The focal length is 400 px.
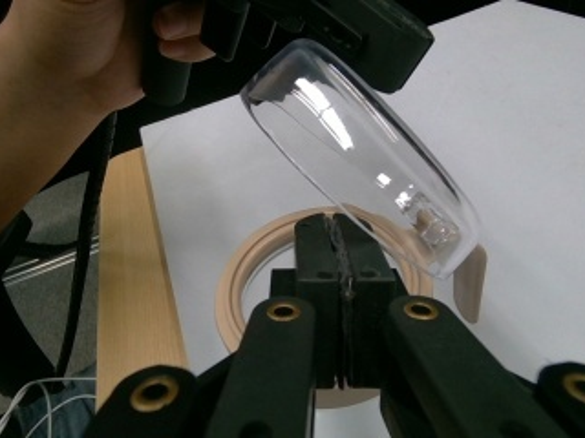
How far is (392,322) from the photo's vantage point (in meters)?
0.067

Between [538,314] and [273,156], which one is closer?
[538,314]

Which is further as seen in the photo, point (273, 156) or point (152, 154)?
point (152, 154)

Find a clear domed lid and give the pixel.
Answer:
(357, 145)

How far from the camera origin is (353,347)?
7.5 centimetres

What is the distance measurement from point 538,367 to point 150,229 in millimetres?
288

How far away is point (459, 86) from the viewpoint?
0.386 m

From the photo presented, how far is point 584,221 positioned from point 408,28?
202 mm

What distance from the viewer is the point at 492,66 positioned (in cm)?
40.3

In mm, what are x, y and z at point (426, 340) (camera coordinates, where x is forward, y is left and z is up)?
(60, -20, -19)

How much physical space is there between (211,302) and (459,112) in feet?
0.890

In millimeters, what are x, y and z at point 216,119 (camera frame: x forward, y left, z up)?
(422, 80, 106)

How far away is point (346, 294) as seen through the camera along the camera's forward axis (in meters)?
0.078

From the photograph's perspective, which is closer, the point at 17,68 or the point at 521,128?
the point at 17,68

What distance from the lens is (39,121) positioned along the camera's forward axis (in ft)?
0.673

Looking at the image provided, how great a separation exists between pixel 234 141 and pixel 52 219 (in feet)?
3.655

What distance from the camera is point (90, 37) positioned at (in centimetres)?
17.4

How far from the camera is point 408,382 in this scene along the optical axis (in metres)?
0.064
